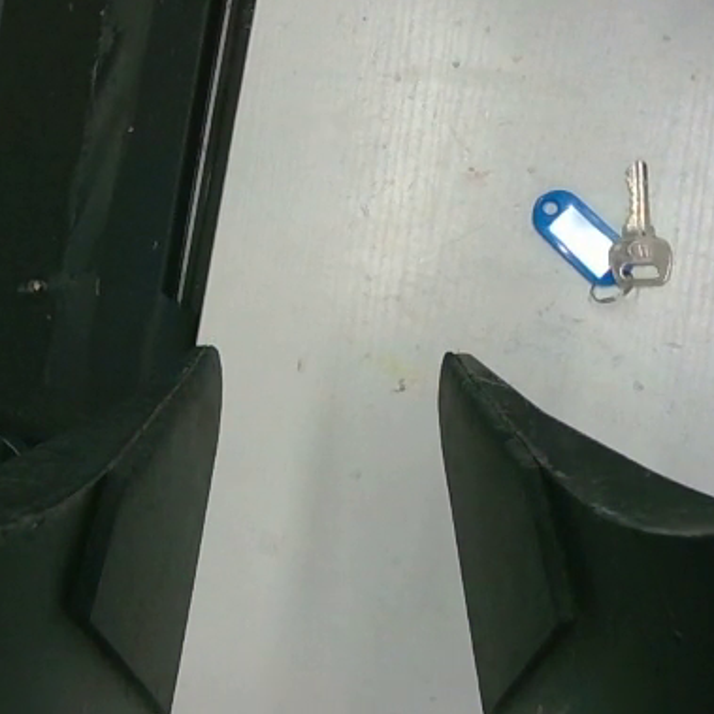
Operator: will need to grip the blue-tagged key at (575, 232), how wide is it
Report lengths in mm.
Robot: 21 mm.
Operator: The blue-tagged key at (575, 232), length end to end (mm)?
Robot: 41 mm.
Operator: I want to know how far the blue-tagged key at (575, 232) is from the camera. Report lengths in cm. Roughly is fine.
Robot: 32 cm.
